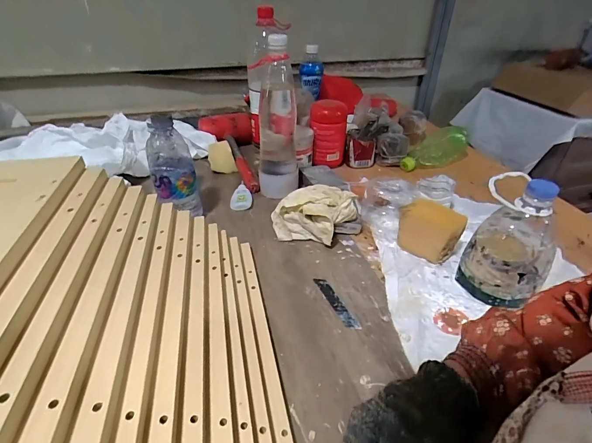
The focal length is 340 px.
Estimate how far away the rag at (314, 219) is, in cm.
57.6
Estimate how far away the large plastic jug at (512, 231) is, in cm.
45.6
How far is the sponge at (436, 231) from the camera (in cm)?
52.3
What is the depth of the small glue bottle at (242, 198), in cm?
67.4
